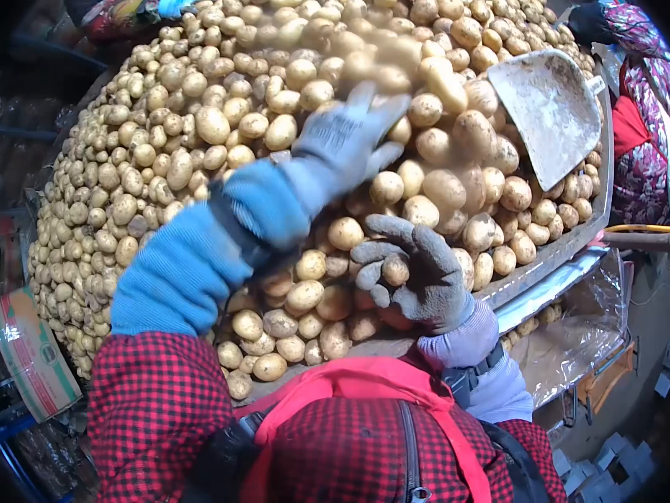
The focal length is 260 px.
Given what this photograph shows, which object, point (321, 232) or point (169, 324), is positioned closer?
point (169, 324)

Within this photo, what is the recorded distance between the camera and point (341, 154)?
9.12 inches

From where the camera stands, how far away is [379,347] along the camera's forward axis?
35.4 cm

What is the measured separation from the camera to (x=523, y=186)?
0.282 meters

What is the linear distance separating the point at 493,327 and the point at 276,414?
0.263m

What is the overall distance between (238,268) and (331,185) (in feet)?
0.390

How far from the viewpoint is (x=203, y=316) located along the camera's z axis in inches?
8.45

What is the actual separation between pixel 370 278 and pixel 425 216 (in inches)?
3.84

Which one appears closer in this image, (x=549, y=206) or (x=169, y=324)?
(x=169, y=324)

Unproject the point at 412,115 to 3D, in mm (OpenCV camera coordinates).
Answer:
(89, -157, 259)

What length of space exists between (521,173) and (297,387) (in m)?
0.418

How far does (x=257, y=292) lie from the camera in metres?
0.368

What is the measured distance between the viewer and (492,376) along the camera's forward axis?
266mm

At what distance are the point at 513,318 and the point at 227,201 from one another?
1.473 feet

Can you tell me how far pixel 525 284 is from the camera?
0.321m

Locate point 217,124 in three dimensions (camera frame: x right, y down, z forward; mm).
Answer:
(-173, -188, 320)

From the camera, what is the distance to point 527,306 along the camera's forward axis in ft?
1.125

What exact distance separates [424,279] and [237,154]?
298 mm

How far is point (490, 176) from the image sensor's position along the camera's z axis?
28.3 cm

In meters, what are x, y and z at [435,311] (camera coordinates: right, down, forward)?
(0.113, 0.066, 0.267)
